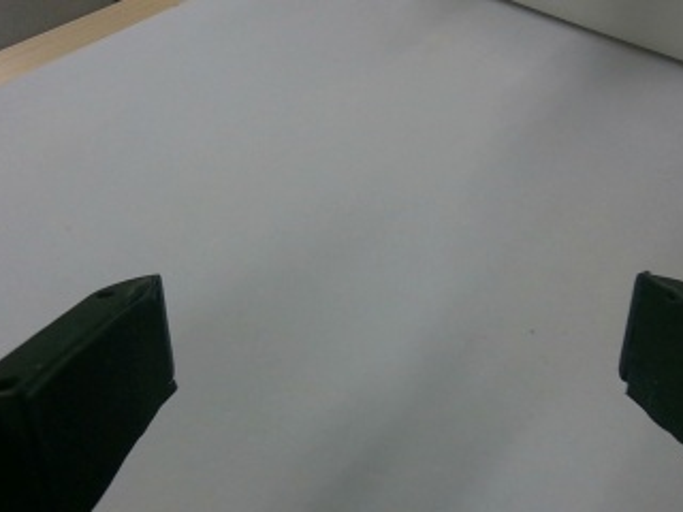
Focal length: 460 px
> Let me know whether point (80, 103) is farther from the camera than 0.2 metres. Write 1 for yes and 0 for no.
1
